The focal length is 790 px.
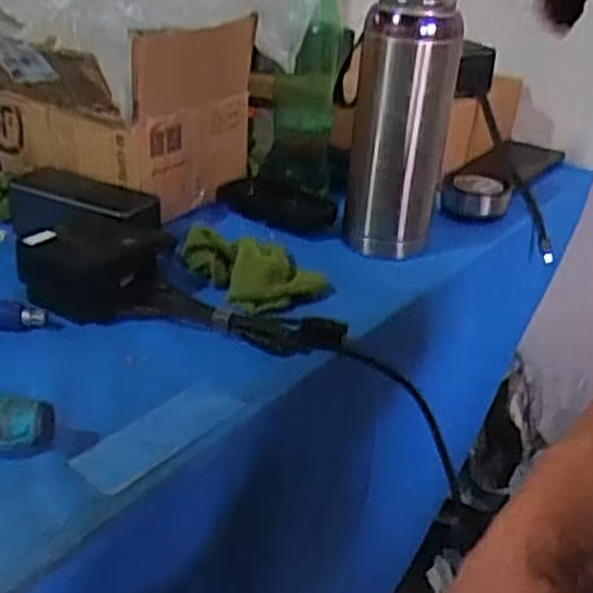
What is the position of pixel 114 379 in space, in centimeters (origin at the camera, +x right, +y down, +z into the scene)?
(-12.1, 5.5, 52.2)

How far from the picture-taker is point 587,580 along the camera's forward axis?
0.315 metres

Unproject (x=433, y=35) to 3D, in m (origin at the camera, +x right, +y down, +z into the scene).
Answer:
(0.103, -0.197, 0.623)

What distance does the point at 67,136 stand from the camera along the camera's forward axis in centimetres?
71.4

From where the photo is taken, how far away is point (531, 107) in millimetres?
980

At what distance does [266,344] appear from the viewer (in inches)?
21.76

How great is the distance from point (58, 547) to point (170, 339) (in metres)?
0.203

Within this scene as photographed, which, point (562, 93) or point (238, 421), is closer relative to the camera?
point (238, 421)

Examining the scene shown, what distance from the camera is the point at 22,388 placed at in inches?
19.66

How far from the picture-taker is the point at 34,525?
0.394 m

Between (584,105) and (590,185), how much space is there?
0.135 metres

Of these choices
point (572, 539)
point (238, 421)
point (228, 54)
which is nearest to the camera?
point (572, 539)

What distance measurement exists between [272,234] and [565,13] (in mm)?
485

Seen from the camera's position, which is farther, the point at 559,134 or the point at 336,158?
the point at 559,134

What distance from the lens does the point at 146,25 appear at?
2.369 ft

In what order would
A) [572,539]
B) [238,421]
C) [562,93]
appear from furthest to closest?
[562,93] > [238,421] > [572,539]

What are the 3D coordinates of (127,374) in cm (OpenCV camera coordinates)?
(-11.3, 5.2, 52.6)

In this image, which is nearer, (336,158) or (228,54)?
(228,54)

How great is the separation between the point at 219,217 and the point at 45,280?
8.11 inches

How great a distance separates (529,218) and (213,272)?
354 millimetres

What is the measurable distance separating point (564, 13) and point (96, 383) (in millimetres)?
730

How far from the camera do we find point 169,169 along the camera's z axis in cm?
71.7

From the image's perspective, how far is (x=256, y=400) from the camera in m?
0.508
